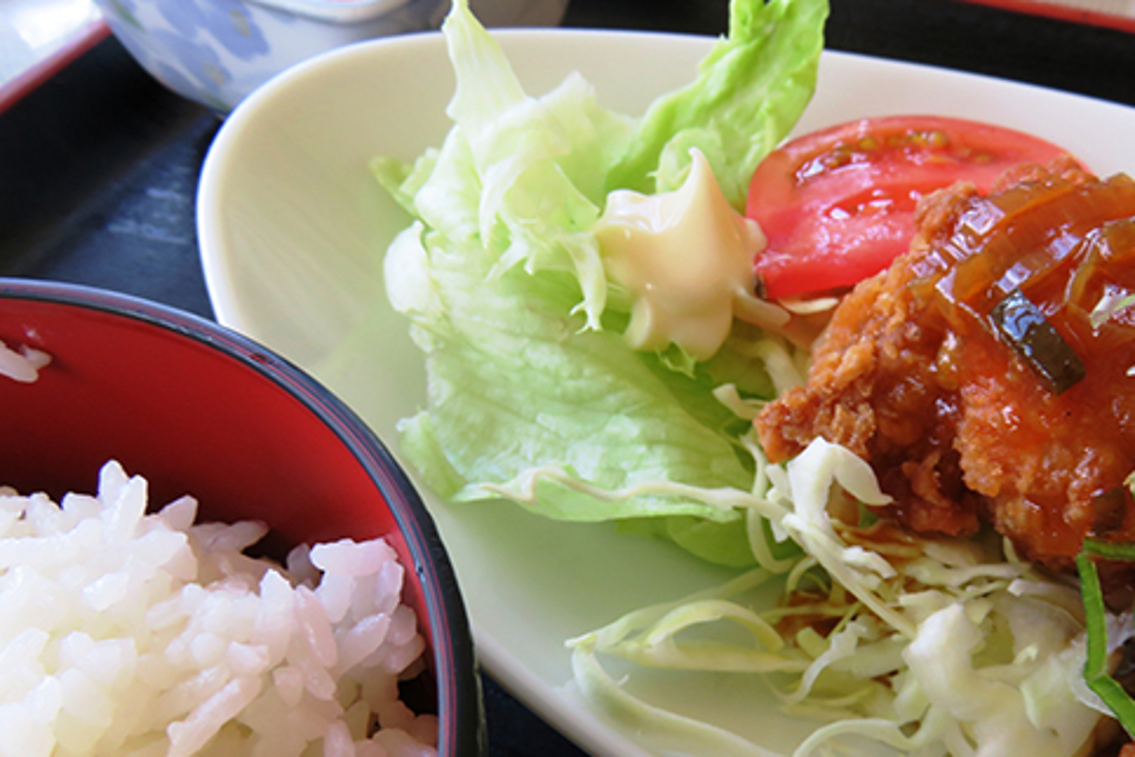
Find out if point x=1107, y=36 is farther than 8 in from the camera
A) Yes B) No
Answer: A
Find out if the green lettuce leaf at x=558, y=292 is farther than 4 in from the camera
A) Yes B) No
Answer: A
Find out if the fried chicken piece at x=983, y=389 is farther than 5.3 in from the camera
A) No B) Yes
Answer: B
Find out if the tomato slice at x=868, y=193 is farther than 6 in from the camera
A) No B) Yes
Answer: B
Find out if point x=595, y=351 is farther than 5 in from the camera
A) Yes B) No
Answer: A
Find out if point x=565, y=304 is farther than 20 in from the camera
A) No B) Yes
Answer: A
